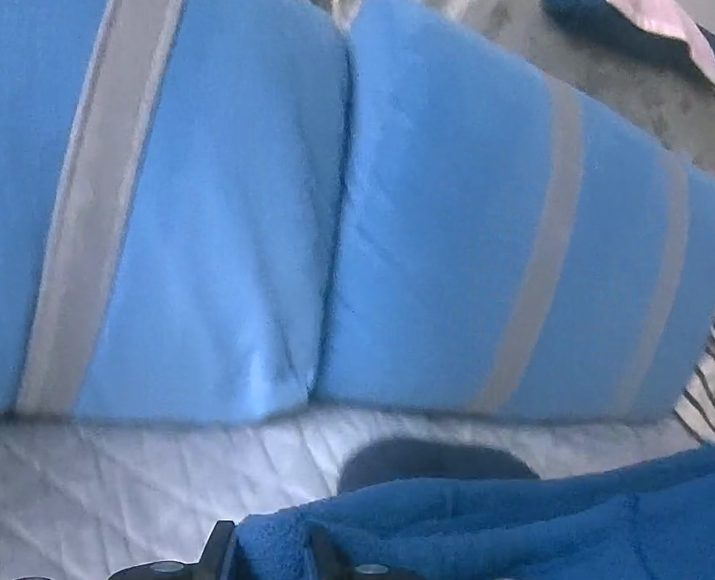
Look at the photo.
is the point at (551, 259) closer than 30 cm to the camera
No
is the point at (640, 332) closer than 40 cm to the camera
No
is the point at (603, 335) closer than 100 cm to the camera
Yes
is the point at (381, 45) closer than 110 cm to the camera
Yes
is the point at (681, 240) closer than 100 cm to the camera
Yes
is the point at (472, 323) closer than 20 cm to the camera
No
